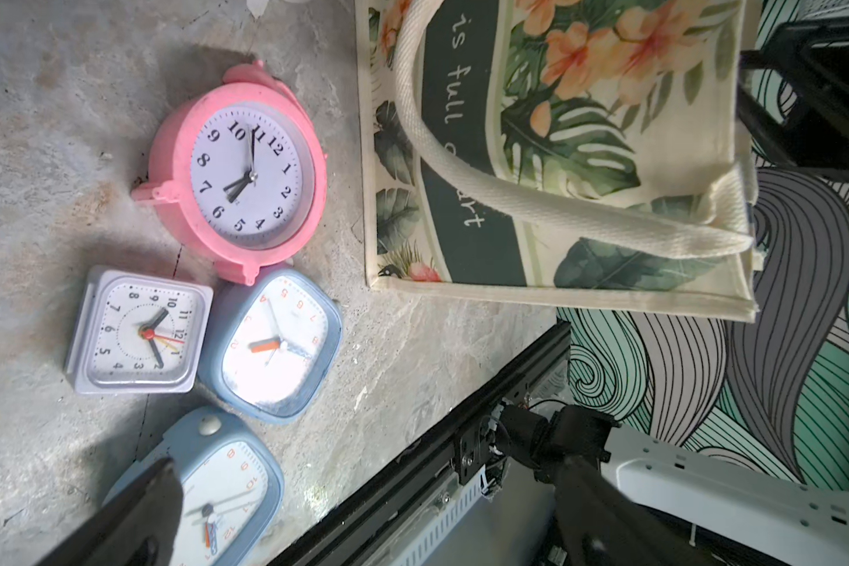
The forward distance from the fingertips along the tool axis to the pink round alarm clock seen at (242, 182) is 18.4 centimetres.
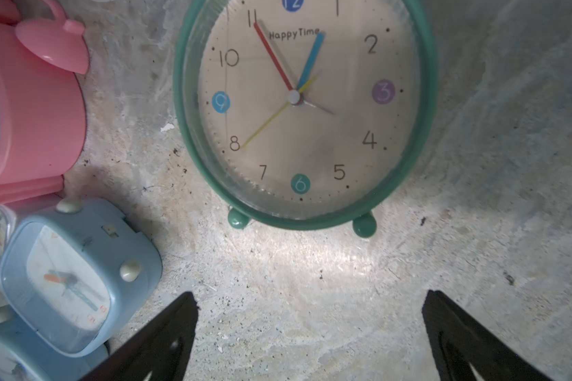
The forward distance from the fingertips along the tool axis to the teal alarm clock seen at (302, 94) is 6.6 centimetres.
